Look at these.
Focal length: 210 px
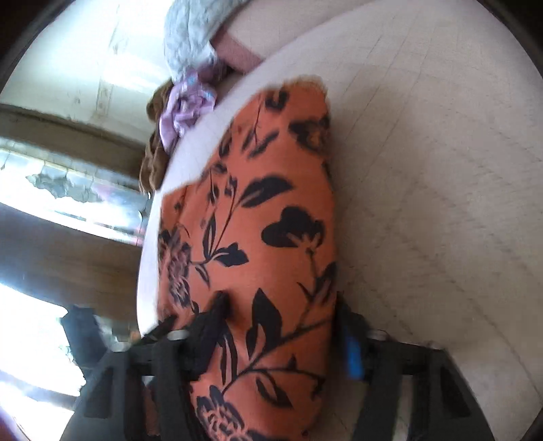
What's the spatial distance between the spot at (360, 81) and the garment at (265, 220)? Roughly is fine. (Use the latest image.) 165 mm.
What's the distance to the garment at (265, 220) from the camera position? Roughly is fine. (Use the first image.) 101 mm.
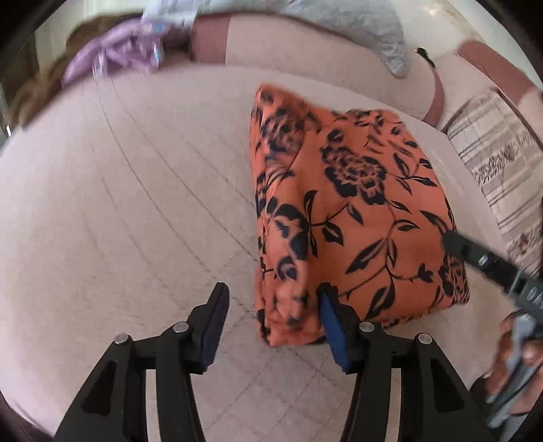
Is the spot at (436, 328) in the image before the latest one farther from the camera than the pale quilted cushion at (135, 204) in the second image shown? No.
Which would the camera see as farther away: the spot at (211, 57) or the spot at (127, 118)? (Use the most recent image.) The spot at (211, 57).
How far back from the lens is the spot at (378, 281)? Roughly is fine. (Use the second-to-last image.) 105 mm.
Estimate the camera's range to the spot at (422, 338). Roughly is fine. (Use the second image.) 60 mm.
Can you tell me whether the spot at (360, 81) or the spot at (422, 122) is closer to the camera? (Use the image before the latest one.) The spot at (422, 122).
